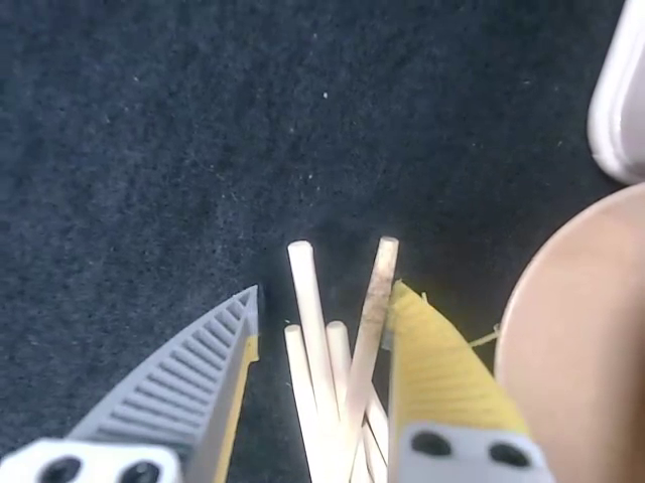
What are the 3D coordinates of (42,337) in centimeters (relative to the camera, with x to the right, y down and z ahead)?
(-7.8, 2.7, 12.8)

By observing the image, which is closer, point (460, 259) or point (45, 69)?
point (45, 69)

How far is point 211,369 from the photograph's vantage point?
9.5 centimetres

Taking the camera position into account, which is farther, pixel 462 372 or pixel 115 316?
pixel 115 316

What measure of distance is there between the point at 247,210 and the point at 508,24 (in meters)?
0.08

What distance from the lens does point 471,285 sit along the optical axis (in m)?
0.13

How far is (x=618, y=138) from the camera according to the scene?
0.393 feet

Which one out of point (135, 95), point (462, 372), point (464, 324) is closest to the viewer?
point (462, 372)

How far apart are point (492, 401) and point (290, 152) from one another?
7.4 cm

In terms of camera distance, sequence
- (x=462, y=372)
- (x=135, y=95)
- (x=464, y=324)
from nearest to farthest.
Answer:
1. (x=462, y=372)
2. (x=135, y=95)
3. (x=464, y=324)

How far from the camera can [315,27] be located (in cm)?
11.1

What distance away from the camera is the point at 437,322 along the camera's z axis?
0.347 ft

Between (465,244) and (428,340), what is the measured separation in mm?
39

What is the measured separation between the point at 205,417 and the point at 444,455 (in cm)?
4.2

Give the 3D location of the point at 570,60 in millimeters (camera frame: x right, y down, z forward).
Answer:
(64, -46, 116)

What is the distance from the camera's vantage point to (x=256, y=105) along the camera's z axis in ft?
0.38

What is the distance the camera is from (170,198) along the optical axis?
12.0 cm

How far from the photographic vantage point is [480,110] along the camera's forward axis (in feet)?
0.39

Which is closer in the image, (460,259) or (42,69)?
(42,69)

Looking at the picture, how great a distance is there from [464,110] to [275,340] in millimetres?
82

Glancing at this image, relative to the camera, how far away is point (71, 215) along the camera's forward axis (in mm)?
119

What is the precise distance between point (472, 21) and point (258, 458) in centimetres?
13.8

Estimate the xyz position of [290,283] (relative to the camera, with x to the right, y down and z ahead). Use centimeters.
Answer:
(-0.9, 1.2, 12.8)
